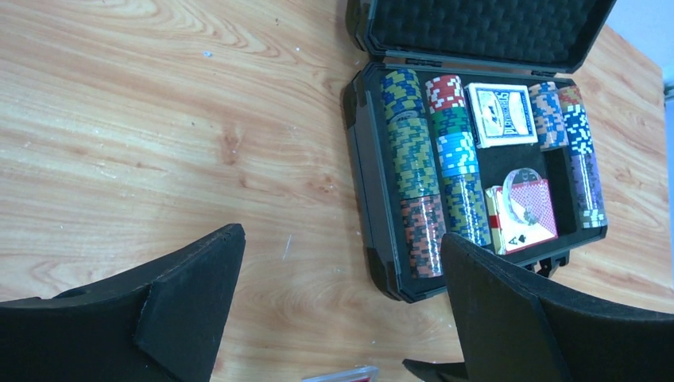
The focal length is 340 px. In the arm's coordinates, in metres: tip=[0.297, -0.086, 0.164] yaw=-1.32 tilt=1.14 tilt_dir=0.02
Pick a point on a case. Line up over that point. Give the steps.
Case: pixel (532, 36)
Where the gripper would land: (259, 250)
Offset right in the image ≈ 0.279 m
Offset up in the image ≈ 0.256 m
Image right, in the arm's axes = (cos(yaw), sin(yaw)) = (cos(-1.32), sin(-1.32)) = (0.248, -0.969)
Image up, in the arm's axes = (-sin(yaw), cos(yaw)) = (0.969, 0.248)
Move = offset right * image right + offset up * image up = 0.279 * (0.248, -0.969) + 0.256 * (0.969, 0.248) = (0.317, -0.207) m
Target = tip + move = (0.297, -0.086) + (0.317, -0.207) = (0.614, -0.293) m
Distance to move = sqrt(0.317^2 + (-0.207)^2) = 0.379 m
Lined up before the move (within 0.02 m)? 0.379 >= 0.02, so no
